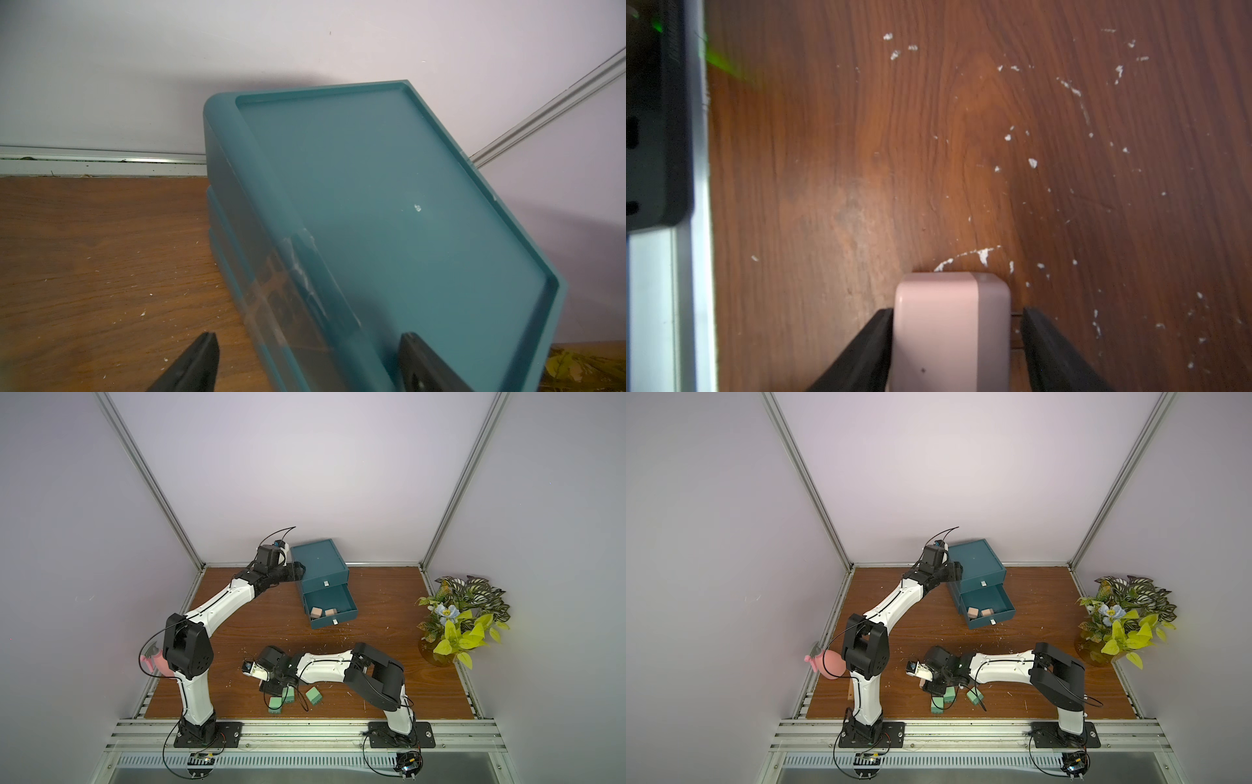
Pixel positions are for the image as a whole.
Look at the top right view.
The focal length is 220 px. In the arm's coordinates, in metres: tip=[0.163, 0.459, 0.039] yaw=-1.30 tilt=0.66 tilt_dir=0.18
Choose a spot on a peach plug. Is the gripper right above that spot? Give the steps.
Peach plug: at (950, 325)
Where the gripper would land: (957, 324)
Error right in the picture ~ -0.003 m
Error up in the picture ~ 0.006 m
Picture right, in the arm's axes = (cos(yaw), sin(yaw)) = (cos(-1.30), sin(-1.30)) = (0.267, -0.964)
Picture up, in the arm's axes = (-sin(yaw), cos(yaw)) = (0.964, 0.267)
Move = error right * picture right + error up * picture up = -0.003 * (0.267, -0.964) + 0.006 * (0.964, 0.267) = (0.005, 0.004) m
Target = tip + move = (0.163, 0.459) + (0.005, 0.004) = (0.168, 0.463) m
Distance to move = sqrt(0.005**2 + 0.004**2) = 0.006 m
Lined up (within 0.02 m)? 0.006 < 0.02, so yes
